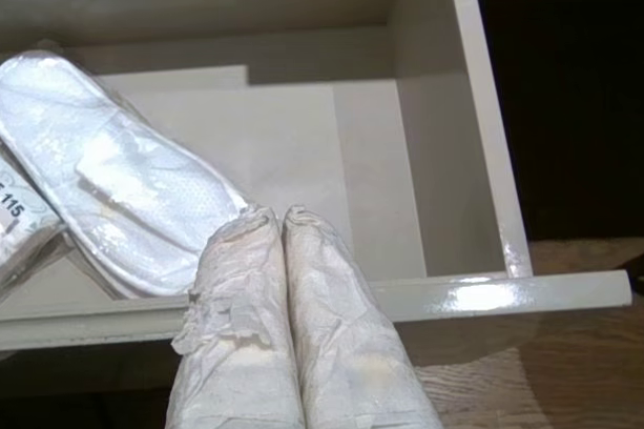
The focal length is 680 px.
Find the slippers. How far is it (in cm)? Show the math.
Location: (103, 165)
Edge pixels: (62, 218), (139, 115)
Apparent span = √((139 − 62)² + (218 − 115)²) = 129 px
True span ≈ 9.8 cm
Distance = focal length × true span ÷ apparent span = 680 × 9.8 ÷ 129 = 51.7 cm
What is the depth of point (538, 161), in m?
0.982
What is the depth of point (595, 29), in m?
1.032
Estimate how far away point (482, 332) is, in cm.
39.8
